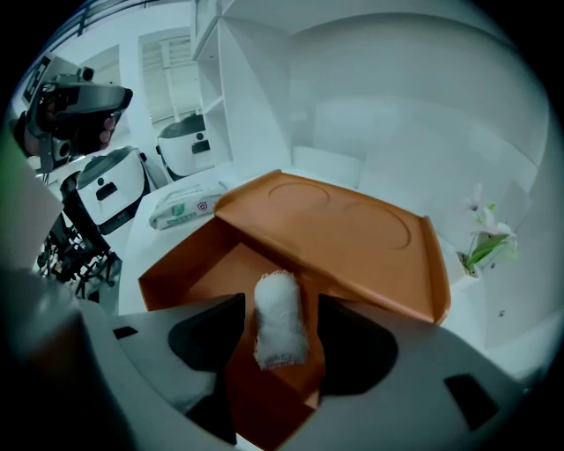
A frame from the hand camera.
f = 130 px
Query: How far off is the orange box @ 172,260 from the white roll @ 278,333 (inches)? Round it. Format: JSON
Result: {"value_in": 5}
Query: How far into the scene is the white roll @ 278,333, counting from the camera (inches)? Round it. Format: JSON
Result: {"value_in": 3}
Query: If I'm looking through this camera, how far away is pixel 195,205 (inches)? Round it. Format: JSON
Result: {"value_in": 9}
